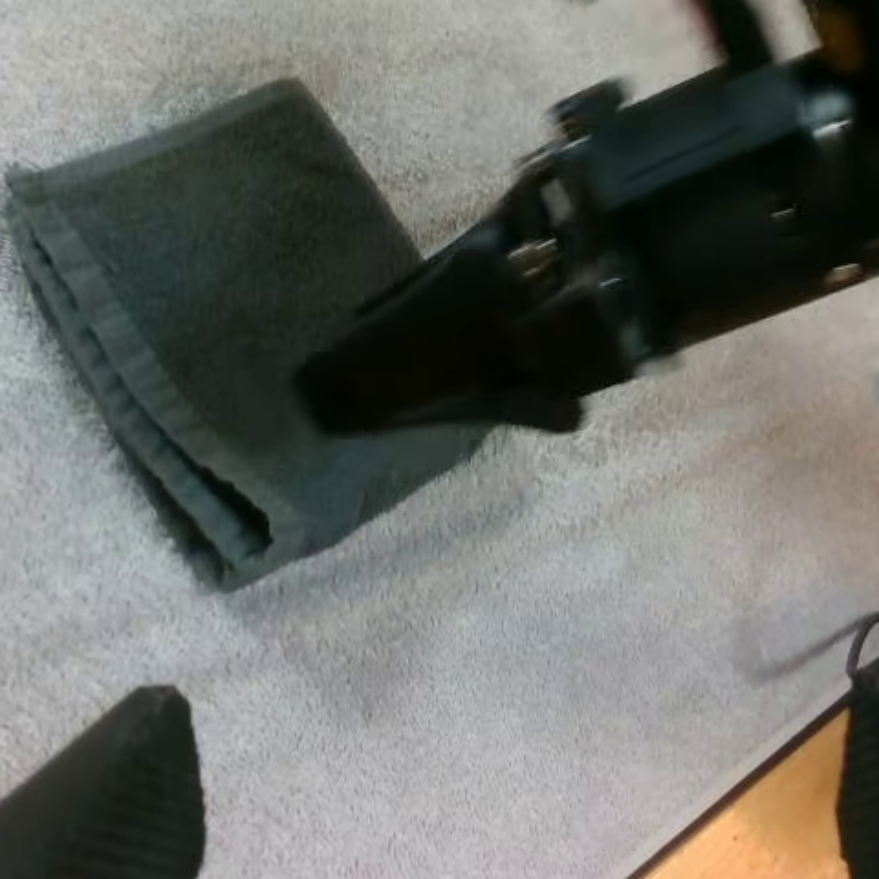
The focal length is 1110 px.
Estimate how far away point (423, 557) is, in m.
0.425
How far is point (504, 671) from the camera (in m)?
0.431
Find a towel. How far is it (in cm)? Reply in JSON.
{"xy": [217, 275], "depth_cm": 39.6}
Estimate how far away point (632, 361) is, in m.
0.236
